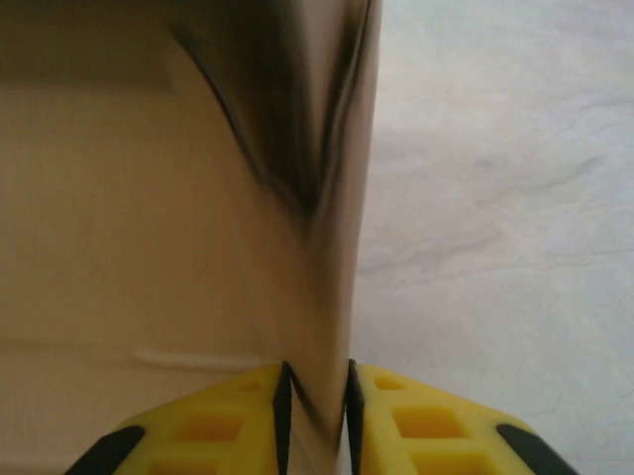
Operator: The spot at <509, 305> — depth? (Unit: inches)
Robot: Approximately 7.8 inches.
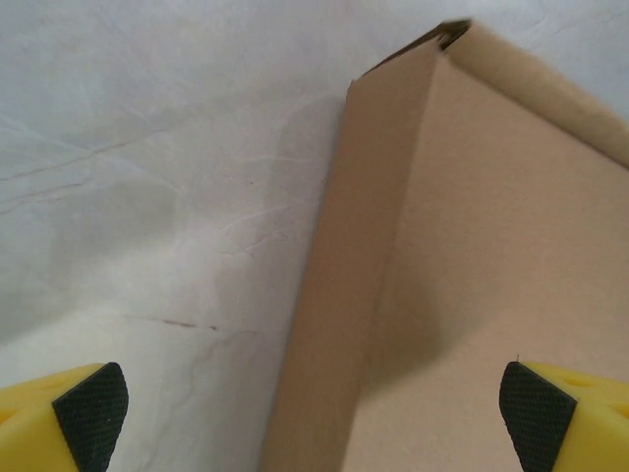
Operator: The spot at <257, 91> — depth? (Unit: inches)
Robot: Approximately 5.1 inches.
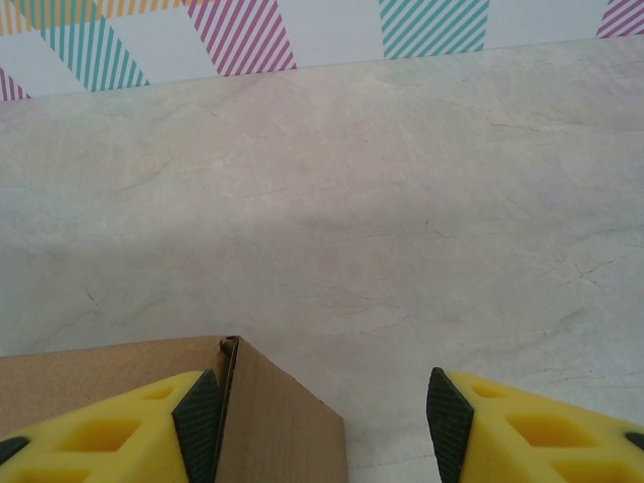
Operator: The spot at <227, 166> — depth? (Unit: inches)
Robot: Approximately 14.0 inches.
